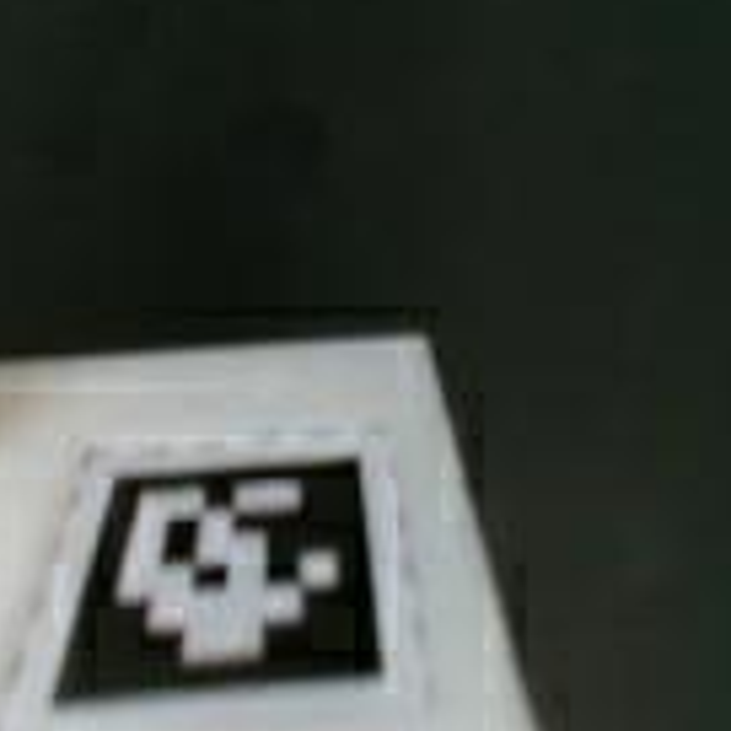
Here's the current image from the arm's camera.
What distance is the spot at pixel 131,292 from the camera at in centimeters? Roughly is fine.
Estimated at 13 cm.
Say how far the spot at pixel 405,206 is from the spot at pixel 384,115. [centimeters] Roughly is fine.
1 cm or so.
Distance, the spot at pixel 61,142 to the spot at pixel 696,368 in centimeters? Roughly is fine.
10 cm or so.
What is the true 3D distance from the spot at pixel 131,292 to the spot at pixel 599,529 in centimeters? Roughly is fine.
Around 8 cm.
Need depth of the spot at pixel 61,142 from the camera. [centimeters] Roughly is fine.
About 13 cm.
